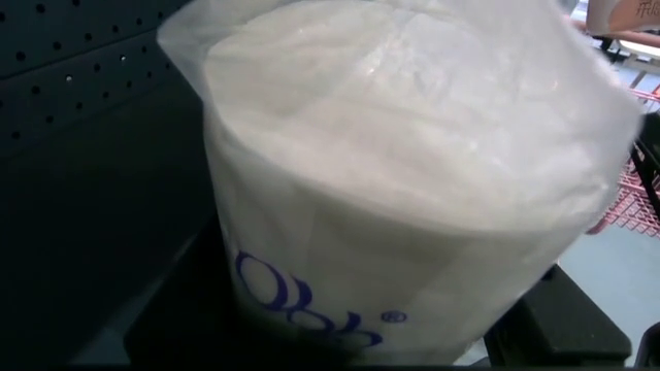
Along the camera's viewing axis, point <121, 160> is 26.3 cm out.
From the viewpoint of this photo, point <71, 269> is 19.9 cm away.
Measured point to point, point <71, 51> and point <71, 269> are 16.7 cm apart.
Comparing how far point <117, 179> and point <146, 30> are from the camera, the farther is point <146, 30>.
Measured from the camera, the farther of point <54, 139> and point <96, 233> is point <54, 139>.
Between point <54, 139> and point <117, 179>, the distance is 6.5 cm.
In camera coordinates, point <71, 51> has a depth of 25.3 cm.
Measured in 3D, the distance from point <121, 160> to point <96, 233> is 6.9 cm.
